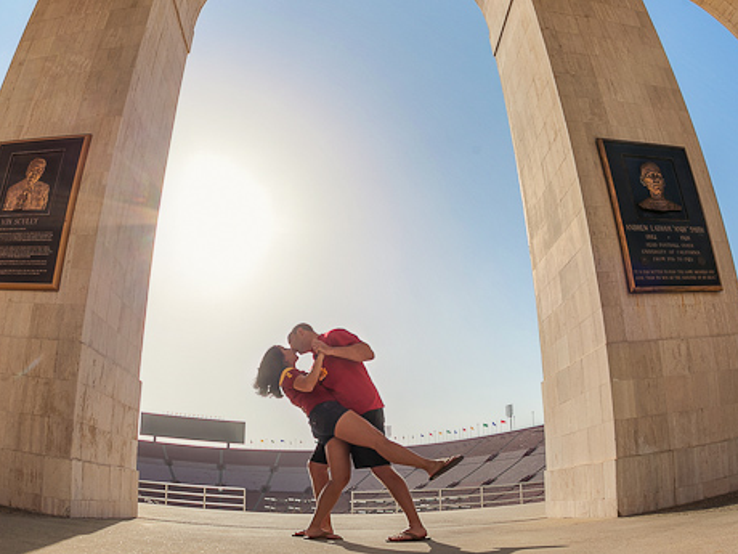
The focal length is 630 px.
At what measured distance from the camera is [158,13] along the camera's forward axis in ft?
28.5

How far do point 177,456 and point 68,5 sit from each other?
33252 mm

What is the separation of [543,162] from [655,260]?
218 centimetres

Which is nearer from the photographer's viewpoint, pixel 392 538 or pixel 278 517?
pixel 392 538

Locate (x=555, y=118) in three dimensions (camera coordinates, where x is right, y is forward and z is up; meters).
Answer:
(2.48, 8.43, 2.14)

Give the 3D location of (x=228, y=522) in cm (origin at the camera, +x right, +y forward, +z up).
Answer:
(-148, 658, -254)

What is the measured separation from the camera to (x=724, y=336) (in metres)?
7.57

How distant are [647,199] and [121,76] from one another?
6.88 m

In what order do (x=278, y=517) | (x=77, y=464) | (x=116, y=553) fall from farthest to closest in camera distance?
1. (x=278, y=517)
2. (x=77, y=464)
3. (x=116, y=553)

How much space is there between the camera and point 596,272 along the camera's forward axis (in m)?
7.47

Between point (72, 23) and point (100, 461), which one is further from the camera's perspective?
point (72, 23)

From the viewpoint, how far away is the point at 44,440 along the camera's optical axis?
628cm

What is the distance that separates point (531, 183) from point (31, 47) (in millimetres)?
7457

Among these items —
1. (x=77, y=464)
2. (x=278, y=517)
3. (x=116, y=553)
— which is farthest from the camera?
(x=278, y=517)

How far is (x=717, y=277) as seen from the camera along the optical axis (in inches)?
306

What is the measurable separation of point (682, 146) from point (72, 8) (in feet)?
28.2

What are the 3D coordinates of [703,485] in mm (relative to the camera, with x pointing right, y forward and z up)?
(3504, 6917, -2177)

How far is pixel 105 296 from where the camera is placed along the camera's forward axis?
7233mm

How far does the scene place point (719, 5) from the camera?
11903 millimetres

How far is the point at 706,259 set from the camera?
7.85 m

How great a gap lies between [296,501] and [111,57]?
26.4 m

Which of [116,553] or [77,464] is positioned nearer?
[116,553]

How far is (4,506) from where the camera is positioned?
19.9 feet
